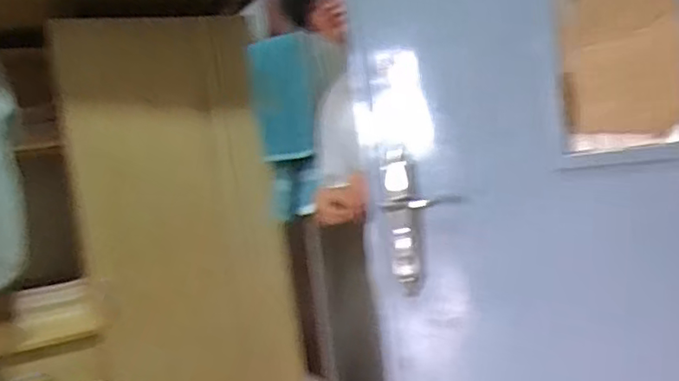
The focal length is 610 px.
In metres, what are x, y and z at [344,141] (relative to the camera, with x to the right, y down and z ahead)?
(0.013, -0.136, 1.682)

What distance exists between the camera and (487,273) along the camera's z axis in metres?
1.220

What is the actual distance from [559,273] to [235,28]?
3.940 ft

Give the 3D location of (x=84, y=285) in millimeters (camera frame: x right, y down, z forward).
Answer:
(-871, 324, 2066)

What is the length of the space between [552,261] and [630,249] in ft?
0.474

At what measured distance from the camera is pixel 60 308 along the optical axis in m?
2.095

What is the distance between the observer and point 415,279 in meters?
1.242

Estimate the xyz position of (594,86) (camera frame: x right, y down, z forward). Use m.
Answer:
(0.424, -0.173, 1.005)

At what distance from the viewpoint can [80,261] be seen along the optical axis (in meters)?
1.962

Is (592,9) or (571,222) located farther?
(571,222)

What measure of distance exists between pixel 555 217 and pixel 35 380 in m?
1.512

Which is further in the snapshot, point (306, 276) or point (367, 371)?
point (367, 371)

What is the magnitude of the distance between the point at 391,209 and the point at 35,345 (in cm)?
123.5

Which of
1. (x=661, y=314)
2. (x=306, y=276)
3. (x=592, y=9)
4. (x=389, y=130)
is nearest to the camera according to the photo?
(x=592, y=9)

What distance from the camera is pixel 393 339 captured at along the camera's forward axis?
127.5cm

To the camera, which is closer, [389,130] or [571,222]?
[571,222]

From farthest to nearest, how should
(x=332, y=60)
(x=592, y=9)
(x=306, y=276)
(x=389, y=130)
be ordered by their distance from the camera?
(x=389, y=130), (x=306, y=276), (x=332, y=60), (x=592, y=9)

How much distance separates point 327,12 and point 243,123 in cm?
58.6

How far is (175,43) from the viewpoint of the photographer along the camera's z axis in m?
1.748

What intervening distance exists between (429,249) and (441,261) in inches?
1.33

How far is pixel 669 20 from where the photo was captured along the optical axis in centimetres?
93.3

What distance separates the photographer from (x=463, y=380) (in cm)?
127.2

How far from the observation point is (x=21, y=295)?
1.851 meters
